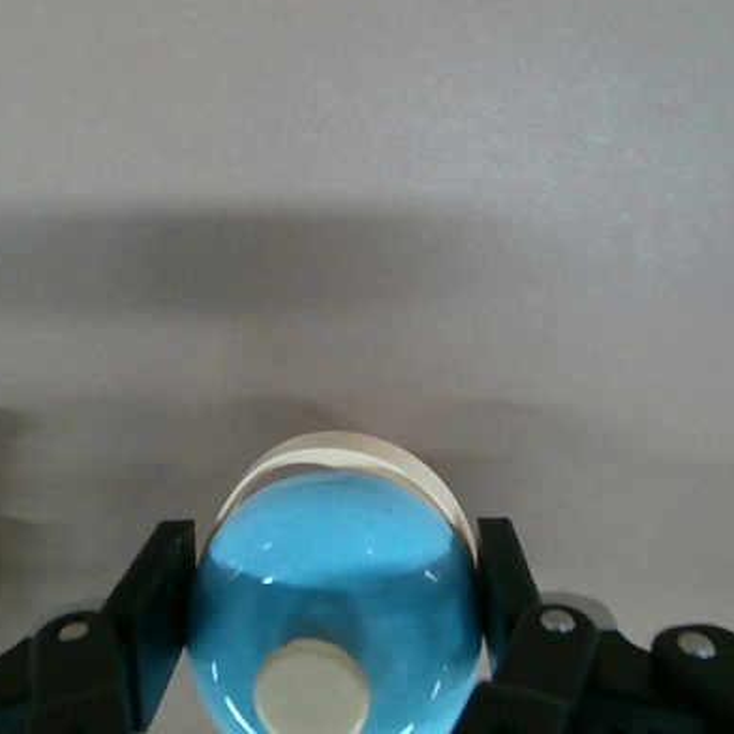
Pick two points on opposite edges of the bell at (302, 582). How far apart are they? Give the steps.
Actual size ≈ 5.3 cm
Endpoints: (196, 582), (475, 582)
Size in pixels = 475 − 196 = 279 px
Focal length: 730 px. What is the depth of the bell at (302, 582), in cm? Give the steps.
Depth = focal length × actual size ÷ size in pixels = 730 × 5.3 ÷ 279 = 13.9 cm
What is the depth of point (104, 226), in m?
0.207
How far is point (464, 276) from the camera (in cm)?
20.6
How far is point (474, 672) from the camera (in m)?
0.136
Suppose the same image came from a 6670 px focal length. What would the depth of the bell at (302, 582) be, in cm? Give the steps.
Depth = focal length × actual size ÷ size in pixels = 6670 × 5.3 ÷ 279 = 126.7 cm
